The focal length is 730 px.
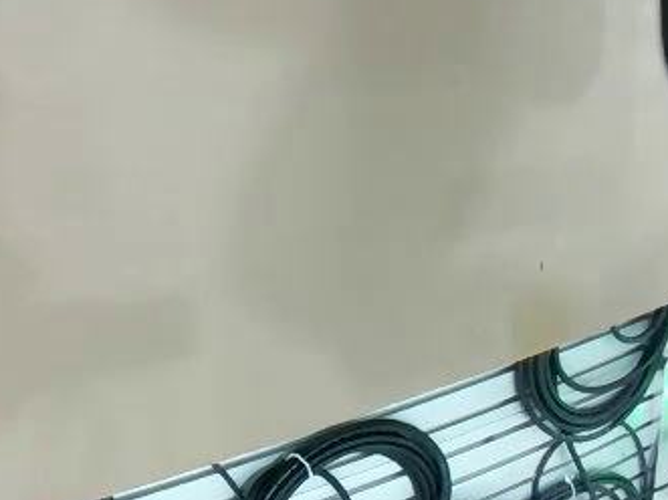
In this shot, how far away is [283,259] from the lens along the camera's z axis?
1.092 ft

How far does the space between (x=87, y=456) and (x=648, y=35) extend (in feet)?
1.241

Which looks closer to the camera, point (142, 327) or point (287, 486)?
point (142, 327)

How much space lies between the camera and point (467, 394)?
1.889ft

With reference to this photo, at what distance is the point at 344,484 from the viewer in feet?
1.790

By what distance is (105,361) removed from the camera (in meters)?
0.311

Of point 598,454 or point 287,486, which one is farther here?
point 598,454

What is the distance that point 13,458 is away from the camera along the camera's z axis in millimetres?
304

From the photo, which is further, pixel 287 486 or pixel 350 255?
pixel 287 486

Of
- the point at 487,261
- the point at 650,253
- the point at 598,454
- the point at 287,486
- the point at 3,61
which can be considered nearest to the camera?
the point at 3,61

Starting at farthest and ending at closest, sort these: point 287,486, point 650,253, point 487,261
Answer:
point 287,486 → point 650,253 → point 487,261

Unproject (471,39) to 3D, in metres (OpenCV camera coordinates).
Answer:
(0.068, -0.104, 0.345)

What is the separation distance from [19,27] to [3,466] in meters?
0.197

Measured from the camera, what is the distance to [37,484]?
31.0 cm

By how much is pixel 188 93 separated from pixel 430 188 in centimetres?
12.5

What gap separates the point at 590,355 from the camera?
0.609 meters

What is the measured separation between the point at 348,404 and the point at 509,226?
0.409ft

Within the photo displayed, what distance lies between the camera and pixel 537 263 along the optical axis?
1.275 feet

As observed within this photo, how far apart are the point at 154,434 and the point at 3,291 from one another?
9.9 centimetres

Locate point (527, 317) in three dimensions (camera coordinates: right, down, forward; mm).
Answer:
(108, 36, 395)

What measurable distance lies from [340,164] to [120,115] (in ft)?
0.333

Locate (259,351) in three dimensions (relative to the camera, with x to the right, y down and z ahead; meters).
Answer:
(-0.035, 0.048, 0.339)

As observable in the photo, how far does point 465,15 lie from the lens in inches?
13.41
